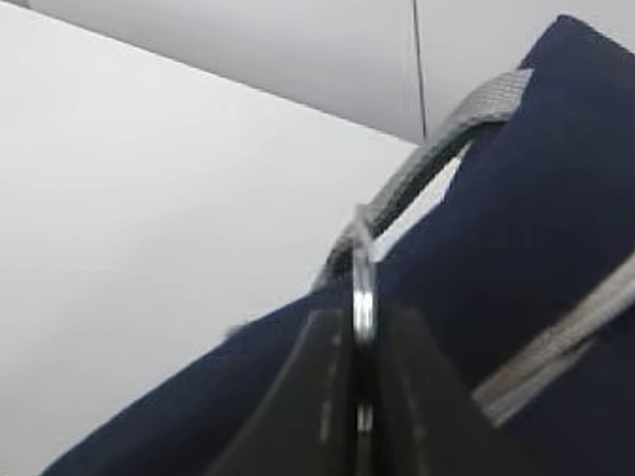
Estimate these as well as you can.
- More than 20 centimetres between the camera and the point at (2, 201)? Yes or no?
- yes
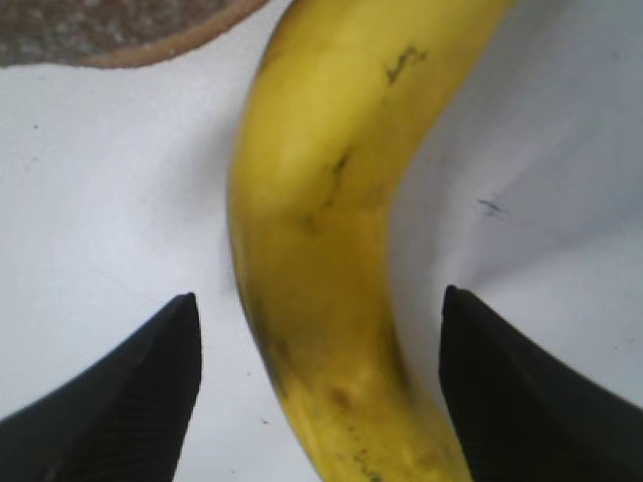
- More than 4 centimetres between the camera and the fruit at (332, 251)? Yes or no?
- yes
